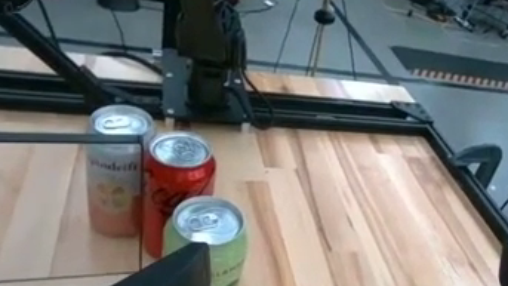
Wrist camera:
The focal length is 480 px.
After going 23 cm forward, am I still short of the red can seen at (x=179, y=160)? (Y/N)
Y
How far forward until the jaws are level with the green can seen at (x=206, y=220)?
Still 23.6 cm.
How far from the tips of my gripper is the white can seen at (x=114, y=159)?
My estimate: 37.7 cm.
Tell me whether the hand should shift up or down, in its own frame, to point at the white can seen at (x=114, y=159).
It's down.
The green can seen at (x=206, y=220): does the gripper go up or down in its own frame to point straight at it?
Move the gripper down.
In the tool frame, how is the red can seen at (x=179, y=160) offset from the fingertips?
Move the gripper 13.1 cm to the left, 7.8 cm down and 30.1 cm forward.
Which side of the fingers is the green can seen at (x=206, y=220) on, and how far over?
I'd say 9.6 cm to the left.
